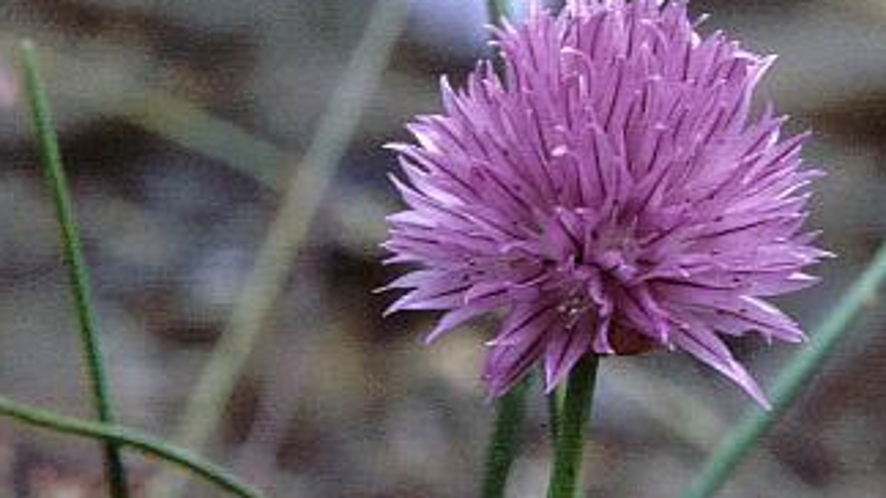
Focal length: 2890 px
Let me know the depth of point 638,83.
A) 0.051m B) 0.024m C) 0.109m D) 0.235m
Answer: D) 0.235m
Depth estimate for the green stem at 124,441, please.
A) 0.242m B) 0.405m
Answer: A) 0.242m
Depth reading at the pink flower head?
A) 0.236m B) 0.109m C) 0.050m
Answer: A) 0.236m
What is the distance between the green stem at 124,441 and the pink flower head at 605,192, measured point to point?
A) 0.080m B) 0.015m C) 0.026m D) 0.046m
Answer: D) 0.046m
How far does point 170,195 lie from the point of view of this shot?
A) 0.444m B) 0.929m C) 0.212m D) 1.944m
Answer: A) 0.444m
How far from the camera would you say point 602,214 is?
A) 0.117m B) 0.058m C) 0.478m D) 0.236m
Answer: D) 0.236m
Measure point 170,195 to point 602,214, straight line.
A) 0.113m B) 0.218m
Answer: B) 0.218m
i need the depth for point 849,430
A) 0.162m B) 0.424m C) 0.686m D) 0.262m
Answer: B) 0.424m
